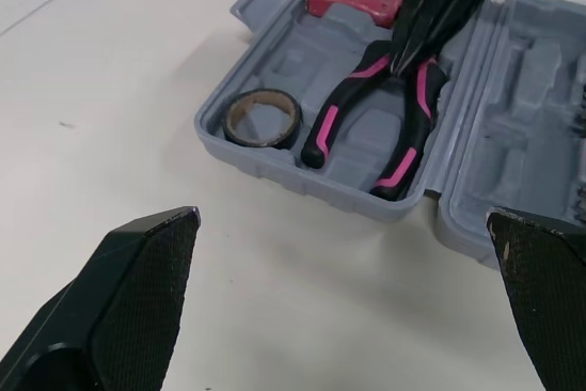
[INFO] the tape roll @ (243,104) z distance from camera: 24.1 cm
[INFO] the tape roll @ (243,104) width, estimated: 4.2 cm
